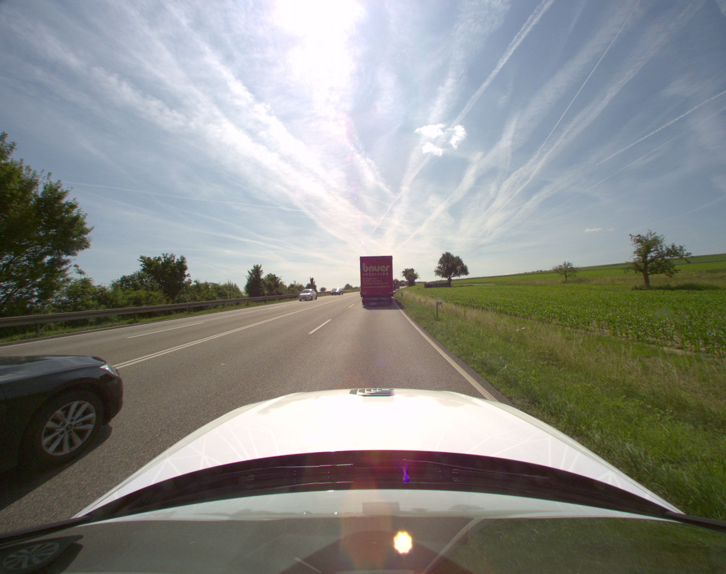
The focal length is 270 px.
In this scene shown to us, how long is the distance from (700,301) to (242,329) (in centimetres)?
2680

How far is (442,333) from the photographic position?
8056mm

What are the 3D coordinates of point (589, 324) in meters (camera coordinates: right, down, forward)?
(10.89, 1.91, 13.37)

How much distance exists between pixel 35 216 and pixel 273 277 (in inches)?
1055

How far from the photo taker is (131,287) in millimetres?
17985

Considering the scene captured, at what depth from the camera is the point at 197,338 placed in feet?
28.9

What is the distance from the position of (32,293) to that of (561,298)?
34464 mm

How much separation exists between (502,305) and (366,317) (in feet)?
46.6

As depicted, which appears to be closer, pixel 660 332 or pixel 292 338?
pixel 292 338

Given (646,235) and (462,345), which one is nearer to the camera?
(462,345)

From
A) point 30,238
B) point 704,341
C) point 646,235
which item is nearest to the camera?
point 704,341

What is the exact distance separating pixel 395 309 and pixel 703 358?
13.4 m

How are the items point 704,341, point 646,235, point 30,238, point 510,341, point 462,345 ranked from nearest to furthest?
point 462,345
point 510,341
point 704,341
point 30,238
point 646,235

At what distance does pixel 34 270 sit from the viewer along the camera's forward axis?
12.4 meters

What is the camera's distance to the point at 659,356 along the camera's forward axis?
752 cm

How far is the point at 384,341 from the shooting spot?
7613 mm

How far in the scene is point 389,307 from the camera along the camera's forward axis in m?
20.1

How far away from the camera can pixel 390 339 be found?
25.6 feet

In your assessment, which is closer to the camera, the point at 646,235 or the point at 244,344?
the point at 244,344

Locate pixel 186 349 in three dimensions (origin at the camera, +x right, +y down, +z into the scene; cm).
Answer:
(-475, 167, 712)

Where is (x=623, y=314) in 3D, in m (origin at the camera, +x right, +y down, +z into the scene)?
(14.10, 1.55, 14.97)

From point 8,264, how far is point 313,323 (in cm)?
1398

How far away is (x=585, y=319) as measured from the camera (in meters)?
12.7
